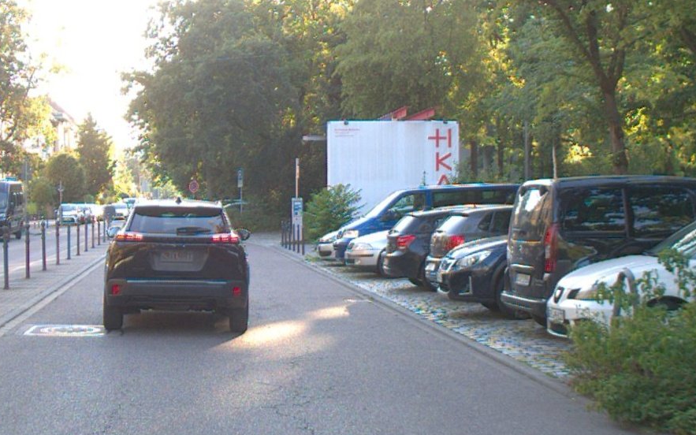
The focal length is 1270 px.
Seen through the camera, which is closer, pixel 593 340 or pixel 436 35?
pixel 593 340

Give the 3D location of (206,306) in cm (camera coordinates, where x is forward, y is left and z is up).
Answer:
(1438, 160, -97)

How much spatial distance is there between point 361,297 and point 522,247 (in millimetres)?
6936

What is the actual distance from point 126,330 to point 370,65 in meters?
36.4

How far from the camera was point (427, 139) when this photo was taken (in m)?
39.5

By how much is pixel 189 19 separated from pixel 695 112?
32.3 metres

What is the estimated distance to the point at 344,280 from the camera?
2682 centimetres

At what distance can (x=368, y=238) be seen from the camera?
2803cm

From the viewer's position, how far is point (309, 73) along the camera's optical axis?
78.0 m

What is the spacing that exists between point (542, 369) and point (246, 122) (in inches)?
2244

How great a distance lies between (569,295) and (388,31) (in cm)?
3740

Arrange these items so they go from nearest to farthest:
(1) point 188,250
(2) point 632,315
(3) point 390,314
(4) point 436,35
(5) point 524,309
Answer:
(2) point 632,315 → (1) point 188,250 → (5) point 524,309 → (3) point 390,314 → (4) point 436,35

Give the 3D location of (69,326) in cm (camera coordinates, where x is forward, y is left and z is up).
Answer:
(1548, 343, -129)

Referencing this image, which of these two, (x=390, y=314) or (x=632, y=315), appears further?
(x=390, y=314)

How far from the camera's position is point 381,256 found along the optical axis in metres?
27.8

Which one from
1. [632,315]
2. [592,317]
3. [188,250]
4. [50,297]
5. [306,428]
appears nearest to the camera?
[306,428]

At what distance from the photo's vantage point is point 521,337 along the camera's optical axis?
587 inches

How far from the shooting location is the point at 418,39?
1931 inches

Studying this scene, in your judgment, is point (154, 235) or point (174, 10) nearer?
point (154, 235)

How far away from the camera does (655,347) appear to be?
9.52 m

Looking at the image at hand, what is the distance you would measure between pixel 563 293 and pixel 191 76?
183ft

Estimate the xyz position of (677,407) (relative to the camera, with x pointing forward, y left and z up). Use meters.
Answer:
(9.01, -2.25, -1.24)

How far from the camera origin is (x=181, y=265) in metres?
14.2
